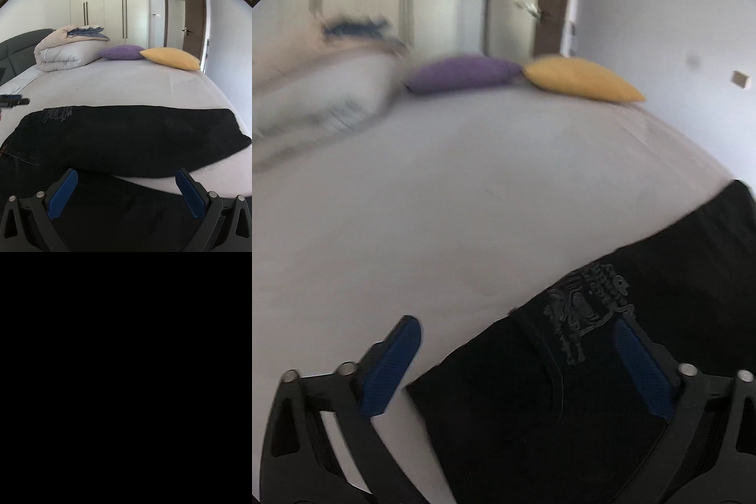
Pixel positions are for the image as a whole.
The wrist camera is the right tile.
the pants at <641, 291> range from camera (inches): 8.5
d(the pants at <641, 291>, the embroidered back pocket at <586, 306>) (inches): 2.6
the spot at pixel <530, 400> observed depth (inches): 6.3
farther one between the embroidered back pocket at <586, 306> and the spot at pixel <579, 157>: spot at pixel <579, 157>
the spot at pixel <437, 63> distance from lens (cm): 64.5
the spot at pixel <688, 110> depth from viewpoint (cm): 107.6
